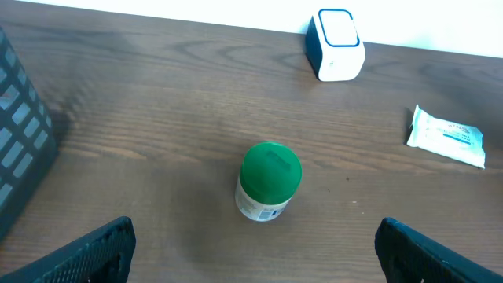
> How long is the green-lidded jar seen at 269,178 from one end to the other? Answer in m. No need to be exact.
0.10 metres
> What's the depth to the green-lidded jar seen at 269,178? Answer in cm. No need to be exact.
27 centimetres
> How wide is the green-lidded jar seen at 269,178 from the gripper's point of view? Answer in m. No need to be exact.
0.06 metres
